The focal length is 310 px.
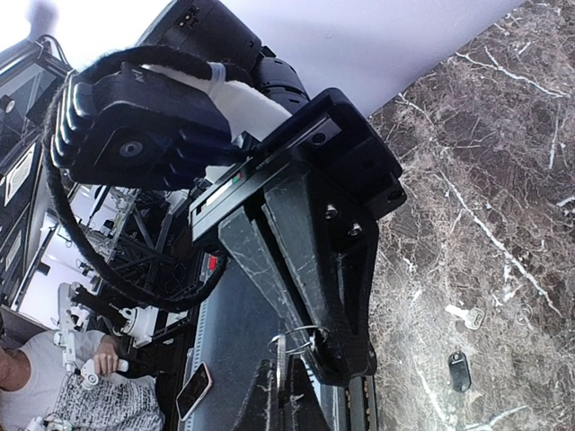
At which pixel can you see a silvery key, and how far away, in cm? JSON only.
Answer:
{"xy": [468, 313], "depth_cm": 30.0}

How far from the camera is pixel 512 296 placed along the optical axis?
0.27 m

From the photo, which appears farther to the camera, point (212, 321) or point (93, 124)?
point (212, 321)

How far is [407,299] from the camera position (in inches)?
14.80

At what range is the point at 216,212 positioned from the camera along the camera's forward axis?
0.14 metres

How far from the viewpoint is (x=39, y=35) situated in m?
0.50

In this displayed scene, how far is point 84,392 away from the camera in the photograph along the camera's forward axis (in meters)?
0.72

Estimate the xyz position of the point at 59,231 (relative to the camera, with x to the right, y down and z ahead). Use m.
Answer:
(-2.498, 0.171, 2.903)

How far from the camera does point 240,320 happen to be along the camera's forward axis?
2.086 feet

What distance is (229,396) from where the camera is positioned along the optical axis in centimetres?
53.1

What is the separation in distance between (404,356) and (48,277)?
361.5 centimetres

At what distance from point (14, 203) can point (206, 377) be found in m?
5.22

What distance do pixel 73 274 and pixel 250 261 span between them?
3.78m

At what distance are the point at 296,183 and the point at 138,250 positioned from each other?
11.826ft

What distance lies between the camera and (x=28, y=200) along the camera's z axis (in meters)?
4.22

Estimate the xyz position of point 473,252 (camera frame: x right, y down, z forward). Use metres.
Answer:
(0.243, 0.046, 0.331)

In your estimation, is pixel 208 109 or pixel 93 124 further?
pixel 208 109

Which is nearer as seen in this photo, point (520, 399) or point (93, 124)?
point (93, 124)
